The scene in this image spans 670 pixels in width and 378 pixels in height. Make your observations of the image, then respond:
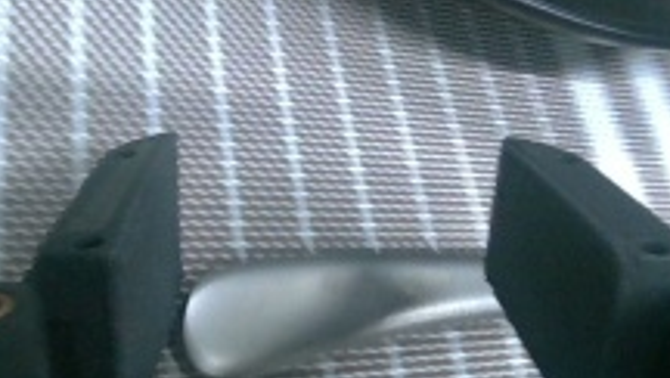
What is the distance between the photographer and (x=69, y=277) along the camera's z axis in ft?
0.21

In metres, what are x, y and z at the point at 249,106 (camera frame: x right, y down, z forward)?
(-0.016, -0.016, 0.126)

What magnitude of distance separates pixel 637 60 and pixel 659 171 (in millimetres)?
33

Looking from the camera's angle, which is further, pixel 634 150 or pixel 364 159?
pixel 634 150

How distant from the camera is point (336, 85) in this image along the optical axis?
0.14m

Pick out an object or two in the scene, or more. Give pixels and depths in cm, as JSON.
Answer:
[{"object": "placemat", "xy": [85, 29], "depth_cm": 11.8}, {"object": "rounded handle", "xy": [317, 308], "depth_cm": 11.0}]

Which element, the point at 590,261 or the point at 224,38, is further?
the point at 224,38

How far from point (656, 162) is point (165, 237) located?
0.425 feet

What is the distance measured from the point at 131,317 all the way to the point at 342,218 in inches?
2.34

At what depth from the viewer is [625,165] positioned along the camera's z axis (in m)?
0.16

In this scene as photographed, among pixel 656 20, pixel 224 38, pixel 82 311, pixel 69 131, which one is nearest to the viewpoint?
pixel 82 311

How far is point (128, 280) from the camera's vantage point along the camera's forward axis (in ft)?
0.23

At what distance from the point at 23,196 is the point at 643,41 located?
0.12m

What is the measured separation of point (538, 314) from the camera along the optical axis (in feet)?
0.30

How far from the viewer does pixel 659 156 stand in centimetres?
17.0

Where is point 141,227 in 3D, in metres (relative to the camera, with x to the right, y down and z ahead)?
(-0.022, 0.004, 0.075)

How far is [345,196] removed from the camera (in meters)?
0.13

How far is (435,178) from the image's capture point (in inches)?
5.42
